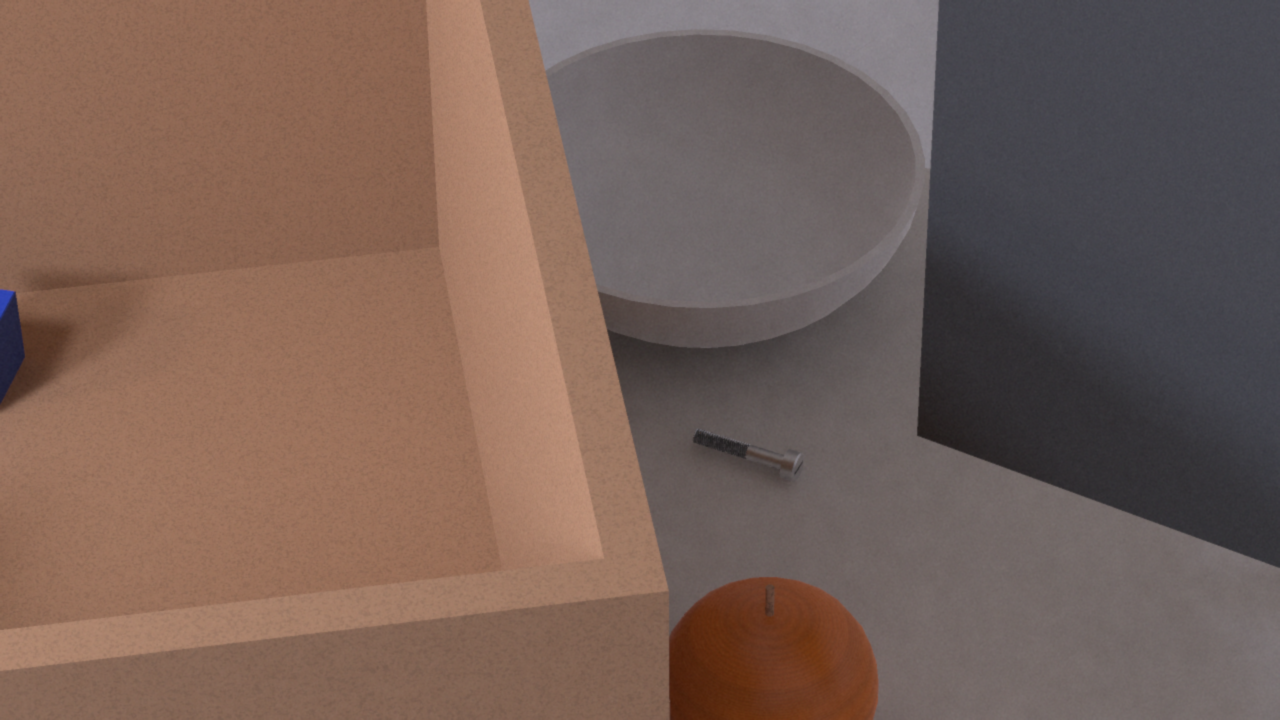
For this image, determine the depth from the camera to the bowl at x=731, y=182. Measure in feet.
4.5 ft
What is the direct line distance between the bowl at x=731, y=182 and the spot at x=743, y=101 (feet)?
0.1 ft
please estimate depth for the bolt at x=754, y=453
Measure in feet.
4.1 ft
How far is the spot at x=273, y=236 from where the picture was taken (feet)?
4.4 ft
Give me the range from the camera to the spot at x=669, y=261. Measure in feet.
4.4 ft
